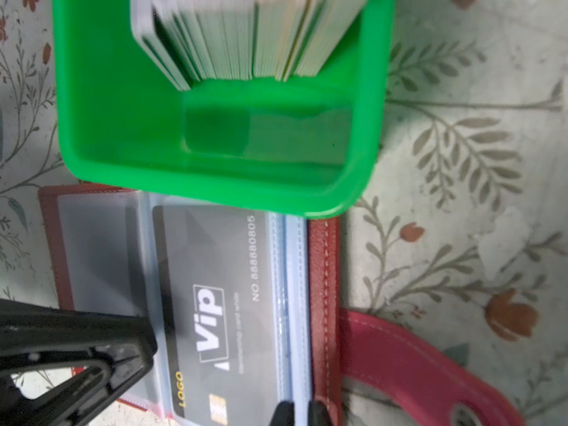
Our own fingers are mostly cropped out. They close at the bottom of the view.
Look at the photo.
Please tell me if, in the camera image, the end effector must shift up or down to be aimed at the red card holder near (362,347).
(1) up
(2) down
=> 1
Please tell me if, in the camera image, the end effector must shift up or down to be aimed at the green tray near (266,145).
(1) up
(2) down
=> 1
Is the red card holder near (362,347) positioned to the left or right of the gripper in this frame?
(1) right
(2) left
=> 1
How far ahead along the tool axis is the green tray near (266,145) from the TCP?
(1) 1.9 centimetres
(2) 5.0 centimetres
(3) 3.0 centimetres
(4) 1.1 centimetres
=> 2
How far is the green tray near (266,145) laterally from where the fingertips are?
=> 1.1 centimetres to the left
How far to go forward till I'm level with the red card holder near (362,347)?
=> 1.5 centimetres
